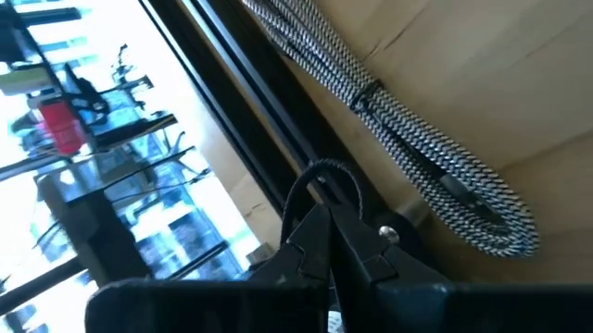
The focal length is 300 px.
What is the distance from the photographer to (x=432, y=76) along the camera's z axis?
12.2cm

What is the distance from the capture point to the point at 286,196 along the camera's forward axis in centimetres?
21.1

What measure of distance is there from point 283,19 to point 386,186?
0.102 metres

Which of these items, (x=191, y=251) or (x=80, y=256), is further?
(x=191, y=251)

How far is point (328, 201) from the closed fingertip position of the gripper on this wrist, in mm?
71

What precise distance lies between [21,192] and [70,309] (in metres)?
0.940

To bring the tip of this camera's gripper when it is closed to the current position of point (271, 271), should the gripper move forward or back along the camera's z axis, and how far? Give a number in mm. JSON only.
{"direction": "back", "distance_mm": 49}

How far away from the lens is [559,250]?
0.116 m

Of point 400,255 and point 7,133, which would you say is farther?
point 7,133

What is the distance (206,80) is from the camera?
224 millimetres

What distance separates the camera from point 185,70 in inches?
9.39

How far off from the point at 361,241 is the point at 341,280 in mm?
13

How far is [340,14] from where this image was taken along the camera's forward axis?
14.0 centimetres

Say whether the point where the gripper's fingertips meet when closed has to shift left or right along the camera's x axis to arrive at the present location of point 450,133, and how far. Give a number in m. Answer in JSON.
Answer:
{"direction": "right", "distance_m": 0.055}

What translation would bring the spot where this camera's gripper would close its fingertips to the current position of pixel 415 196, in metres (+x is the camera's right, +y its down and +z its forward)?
(0.050, -0.005, 0.044)

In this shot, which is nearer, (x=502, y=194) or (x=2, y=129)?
(x=502, y=194)

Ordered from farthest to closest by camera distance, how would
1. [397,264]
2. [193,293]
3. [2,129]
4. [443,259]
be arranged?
[2,129], [443,259], [397,264], [193,293]

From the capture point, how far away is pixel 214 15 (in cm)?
17.9

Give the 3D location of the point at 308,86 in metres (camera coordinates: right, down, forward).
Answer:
(0.005, -0.048, 0.173)

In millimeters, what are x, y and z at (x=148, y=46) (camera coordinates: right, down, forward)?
(-144, -119, 286)

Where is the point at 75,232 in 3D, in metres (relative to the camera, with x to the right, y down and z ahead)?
(-0.345, 0.097, 0.458)

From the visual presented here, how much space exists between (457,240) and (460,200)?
0.103 ft

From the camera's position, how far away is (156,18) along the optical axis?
0.233 metres

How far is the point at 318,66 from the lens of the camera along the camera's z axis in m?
0.147

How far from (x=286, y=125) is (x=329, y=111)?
2.6 centimetres

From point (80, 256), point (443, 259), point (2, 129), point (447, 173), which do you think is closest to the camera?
point (447, 173)

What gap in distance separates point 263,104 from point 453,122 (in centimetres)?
10.5
